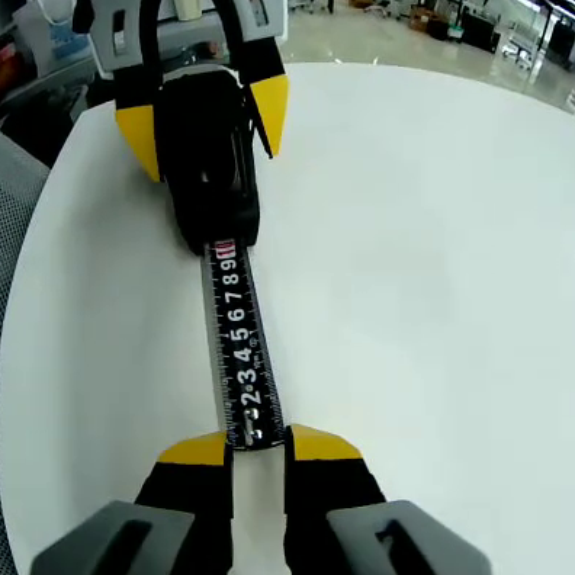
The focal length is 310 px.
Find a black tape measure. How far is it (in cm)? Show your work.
Position in the image: (244, 362)
Endpoints: (215, 349), (264, 341)
Size in the image = sqrt((264 - 215)**2 + (349 - 341)**2) = 50 px
True size ~ 2.2 cm
Depth = focal length * true size / size in the image = 310 * 2.2 / 50 = 13.6 cm
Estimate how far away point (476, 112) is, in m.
0.261
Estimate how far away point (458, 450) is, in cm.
11.7
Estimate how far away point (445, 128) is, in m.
0.238
